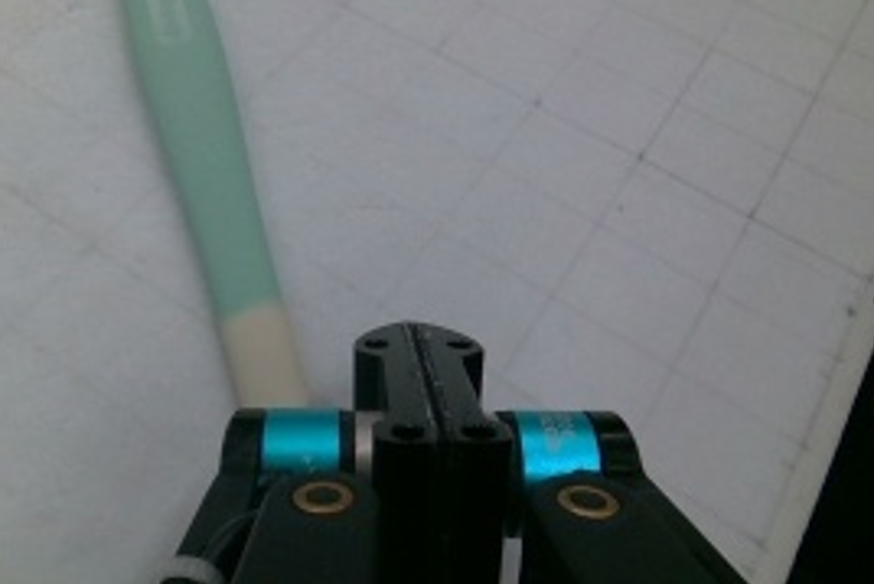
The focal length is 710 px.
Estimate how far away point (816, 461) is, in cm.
11.5
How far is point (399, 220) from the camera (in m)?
0.132
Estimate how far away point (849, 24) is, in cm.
16.3
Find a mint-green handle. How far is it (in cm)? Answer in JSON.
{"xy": [177, 44], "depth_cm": 14.9}
